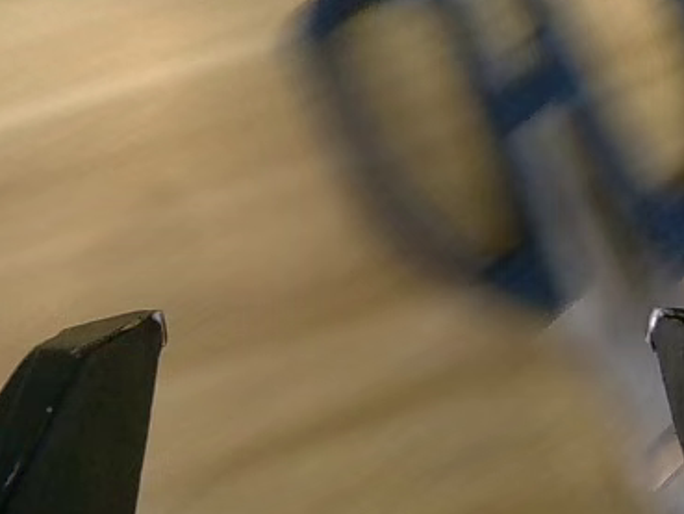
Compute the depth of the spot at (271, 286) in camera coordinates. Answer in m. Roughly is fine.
0.14 m.

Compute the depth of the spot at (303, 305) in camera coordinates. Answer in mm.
141 mm.

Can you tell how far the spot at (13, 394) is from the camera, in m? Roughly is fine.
0.07 m.

